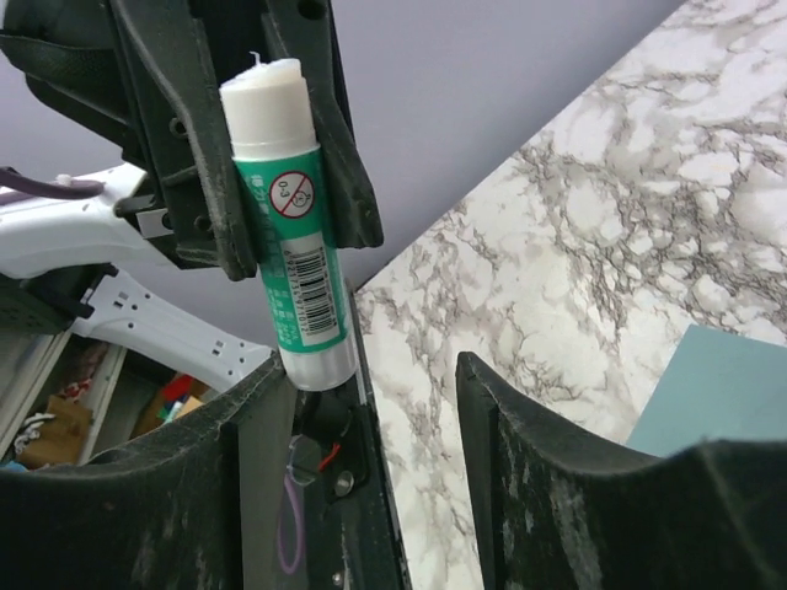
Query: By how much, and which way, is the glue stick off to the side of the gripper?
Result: 0.019 meters left
